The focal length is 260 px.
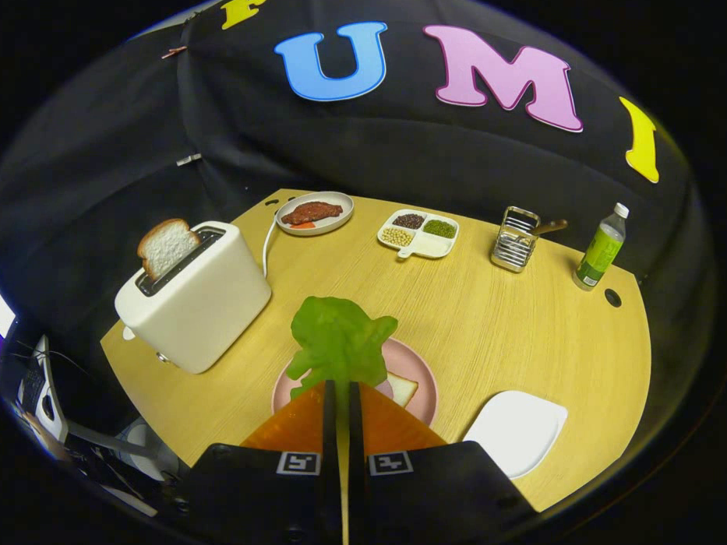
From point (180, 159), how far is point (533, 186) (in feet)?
3.812

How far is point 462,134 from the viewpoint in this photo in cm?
48.4

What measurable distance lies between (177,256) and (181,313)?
9.5cm

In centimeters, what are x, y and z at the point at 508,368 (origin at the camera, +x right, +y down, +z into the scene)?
(21.1, 15.3, 29.9)

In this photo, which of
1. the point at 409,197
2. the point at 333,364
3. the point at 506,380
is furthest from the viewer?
the point at 409,197

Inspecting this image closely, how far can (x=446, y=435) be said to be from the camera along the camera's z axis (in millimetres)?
240

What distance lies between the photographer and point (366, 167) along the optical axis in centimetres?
66.0

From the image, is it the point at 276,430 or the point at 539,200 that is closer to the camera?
the point at 276,430

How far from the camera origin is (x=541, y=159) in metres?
0.431

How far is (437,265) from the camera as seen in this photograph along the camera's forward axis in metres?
0.475

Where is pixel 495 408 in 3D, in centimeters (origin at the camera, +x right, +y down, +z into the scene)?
(17.5, 19.6, 25.2)

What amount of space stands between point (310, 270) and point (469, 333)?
1.045 feet

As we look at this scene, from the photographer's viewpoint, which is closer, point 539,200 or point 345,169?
point 539,200

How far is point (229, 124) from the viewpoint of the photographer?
676 millimetres

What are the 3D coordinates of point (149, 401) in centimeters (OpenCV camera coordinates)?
(-37.2, 25.6, 26.8)

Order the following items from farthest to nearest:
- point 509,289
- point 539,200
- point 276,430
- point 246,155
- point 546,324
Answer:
point 246,155 → point 539,200 → point 509,289 → point 546,324 → point 276,430

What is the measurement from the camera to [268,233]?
1.865 ft

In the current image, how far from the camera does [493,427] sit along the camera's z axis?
231 mm

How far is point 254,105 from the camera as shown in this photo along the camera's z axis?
0.591 metres

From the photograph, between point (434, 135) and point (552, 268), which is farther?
point (434, 135)

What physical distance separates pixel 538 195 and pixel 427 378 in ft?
1.842

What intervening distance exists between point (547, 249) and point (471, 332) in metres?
0.340

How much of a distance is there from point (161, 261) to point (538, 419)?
56.5 centimetres
